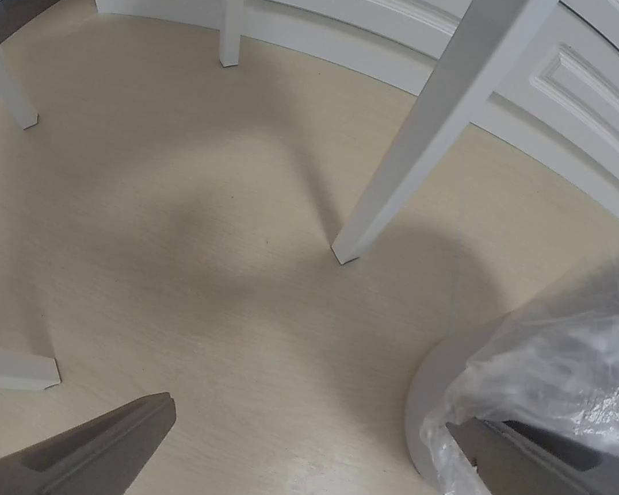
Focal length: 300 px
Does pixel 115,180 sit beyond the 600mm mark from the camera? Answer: nope
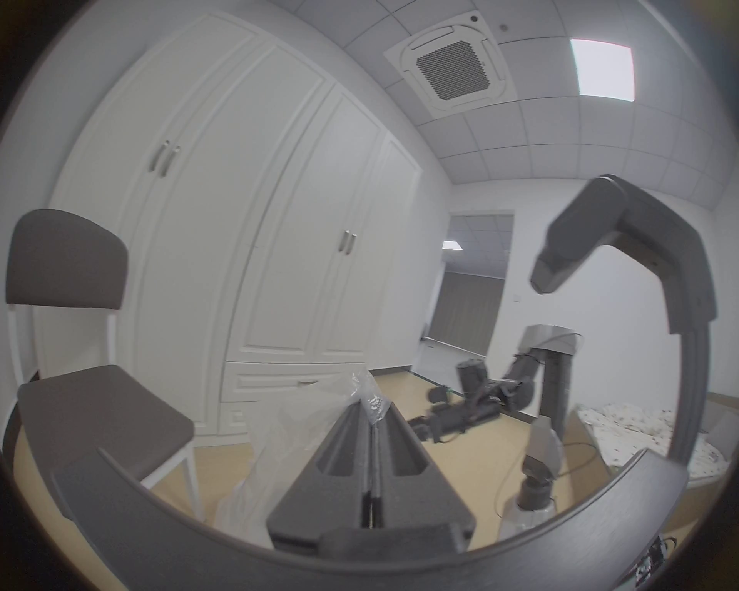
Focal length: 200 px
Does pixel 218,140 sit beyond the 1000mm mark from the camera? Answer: nope
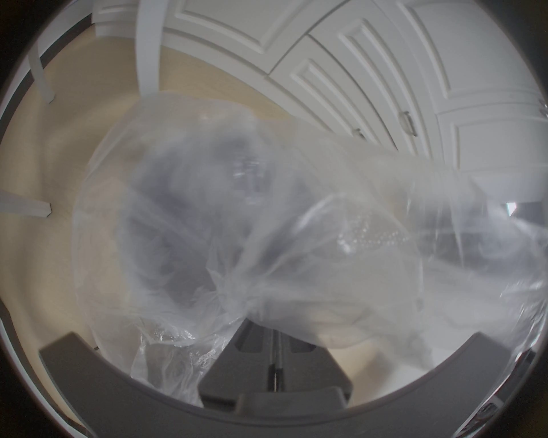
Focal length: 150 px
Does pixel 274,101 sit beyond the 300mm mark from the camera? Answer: yep
